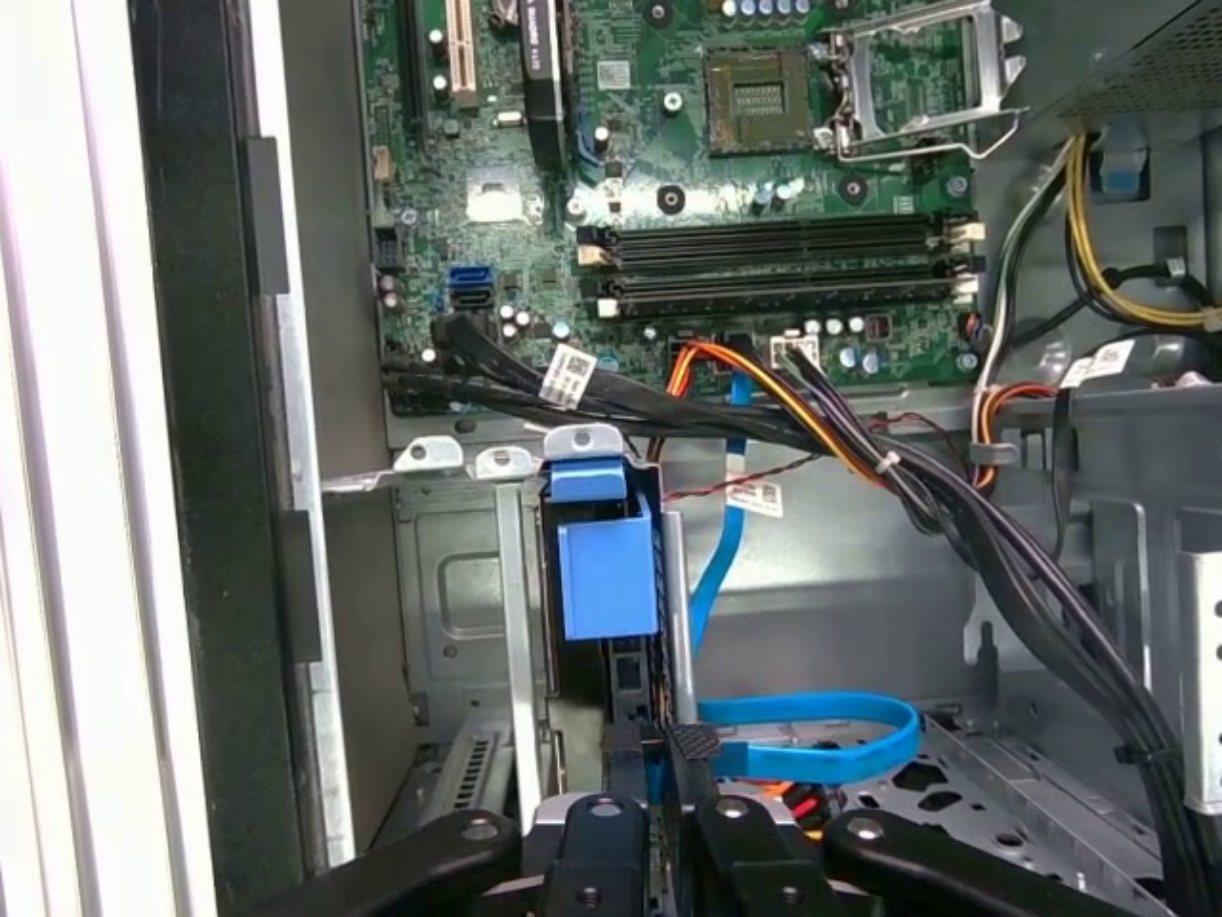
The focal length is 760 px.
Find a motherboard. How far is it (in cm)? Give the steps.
Location: (613, 180)
Endpoints: (373, 192), (970, 192)
Apparent span = 970 - 373 = 597 px
True span ~ 24.5 cm
Depth = focal length * true span / apparent span = 760 * 24.5 / 597 = 31.2 cm
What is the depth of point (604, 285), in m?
0.299
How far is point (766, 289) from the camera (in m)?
0.300
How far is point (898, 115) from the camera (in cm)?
30.8
